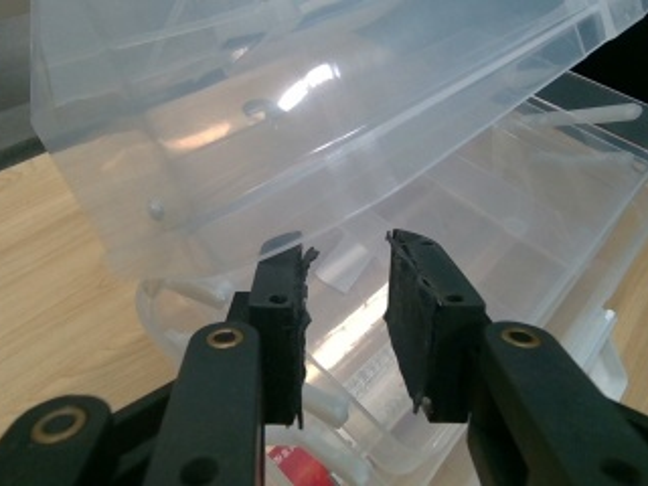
What's the z-distance of point <644, 272> from the camera? Reply in plain English.
It's 42 cm away.
If I'm looking through this camera, how far away is point <9, 128>? Reply in plain English.
Its depth is about 125 cm.
ok so point <3, 82> and point <292, 349>, which one is further away from the camera in this shot
Reply in plain English.
It's point <3, 82>.
Could you estimate how far point <25, 284> is from the camera? Reply in plain English.
I'd estimate 33 cm.
